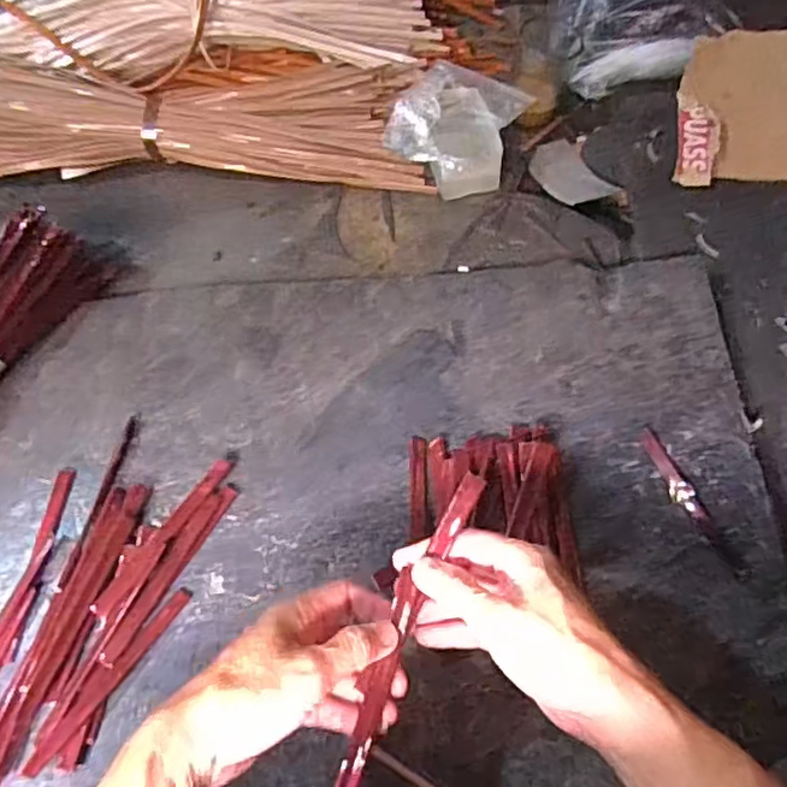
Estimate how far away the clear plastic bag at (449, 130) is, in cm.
72.6
